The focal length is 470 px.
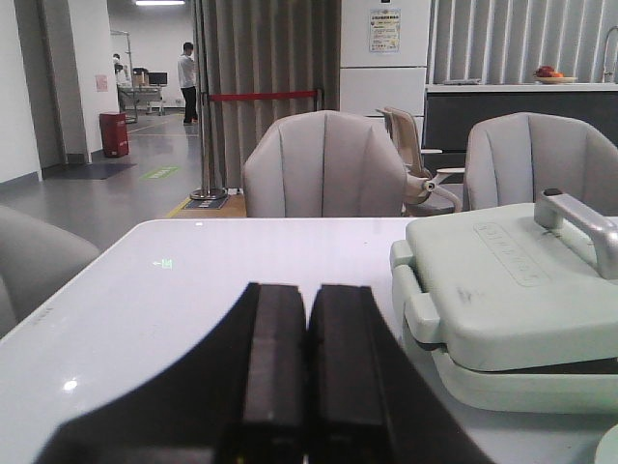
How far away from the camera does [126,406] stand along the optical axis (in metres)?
0.067

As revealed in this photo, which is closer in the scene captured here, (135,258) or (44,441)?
(44,441)

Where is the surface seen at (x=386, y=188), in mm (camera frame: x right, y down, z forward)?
(223, -63, 1374)

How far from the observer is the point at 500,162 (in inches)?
52.51

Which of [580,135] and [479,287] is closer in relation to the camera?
[479,287]

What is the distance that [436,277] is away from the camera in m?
0.432

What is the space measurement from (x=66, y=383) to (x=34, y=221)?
37.4 centimetres

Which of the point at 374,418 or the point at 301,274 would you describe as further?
the point at 301,274

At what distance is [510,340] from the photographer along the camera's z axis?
0.344 meters

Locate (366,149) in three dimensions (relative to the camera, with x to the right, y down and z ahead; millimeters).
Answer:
(170, -184, 1425)

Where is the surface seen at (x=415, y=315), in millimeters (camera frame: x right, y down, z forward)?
(89, 88, 399)

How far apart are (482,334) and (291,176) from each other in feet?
3.749

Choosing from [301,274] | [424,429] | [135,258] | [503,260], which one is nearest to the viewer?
[424,429]

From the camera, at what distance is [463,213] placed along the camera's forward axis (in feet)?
1.837

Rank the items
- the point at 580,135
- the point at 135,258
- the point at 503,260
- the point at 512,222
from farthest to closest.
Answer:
the point at 580,135 > the point at 135,258 > the point at 512,222 > the point at 503,260

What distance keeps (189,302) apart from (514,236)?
1.277 ft

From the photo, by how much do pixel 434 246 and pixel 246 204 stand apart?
976 mm

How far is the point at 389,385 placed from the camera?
79mm

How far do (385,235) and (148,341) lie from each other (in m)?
0.462

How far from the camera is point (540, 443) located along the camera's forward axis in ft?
1.193

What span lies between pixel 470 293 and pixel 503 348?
58 millimetres

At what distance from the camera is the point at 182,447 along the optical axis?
6.0 centimetres

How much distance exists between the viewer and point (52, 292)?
71.5cm
